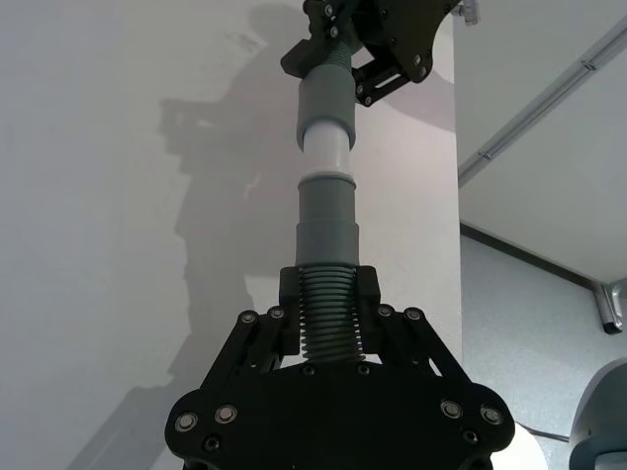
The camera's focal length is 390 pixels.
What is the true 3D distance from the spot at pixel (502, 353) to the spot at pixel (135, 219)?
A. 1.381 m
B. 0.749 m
A. 1.381 m

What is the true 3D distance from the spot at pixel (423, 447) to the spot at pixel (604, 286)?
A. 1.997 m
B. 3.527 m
A. 1.997 m

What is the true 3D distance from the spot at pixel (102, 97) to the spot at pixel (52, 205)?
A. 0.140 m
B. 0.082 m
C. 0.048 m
B. 0.082 m

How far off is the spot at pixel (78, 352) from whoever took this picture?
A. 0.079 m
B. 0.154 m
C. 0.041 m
B. 0.154 m

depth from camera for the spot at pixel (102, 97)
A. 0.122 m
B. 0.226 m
B. 0.226 m

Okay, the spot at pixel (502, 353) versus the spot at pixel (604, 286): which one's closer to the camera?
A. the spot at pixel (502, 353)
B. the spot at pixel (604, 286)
A. the spot at pixel (502, 353)

